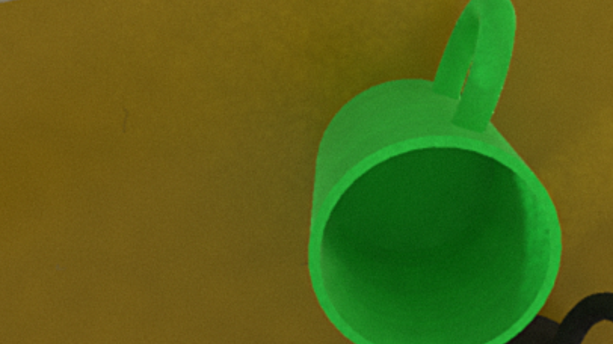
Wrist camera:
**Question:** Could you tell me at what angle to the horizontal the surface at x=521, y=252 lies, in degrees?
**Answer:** 90

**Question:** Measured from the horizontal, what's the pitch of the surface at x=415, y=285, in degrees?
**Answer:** 90

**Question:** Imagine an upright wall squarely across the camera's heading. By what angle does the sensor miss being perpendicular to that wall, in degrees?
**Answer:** 19

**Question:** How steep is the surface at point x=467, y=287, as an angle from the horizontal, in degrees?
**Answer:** 90

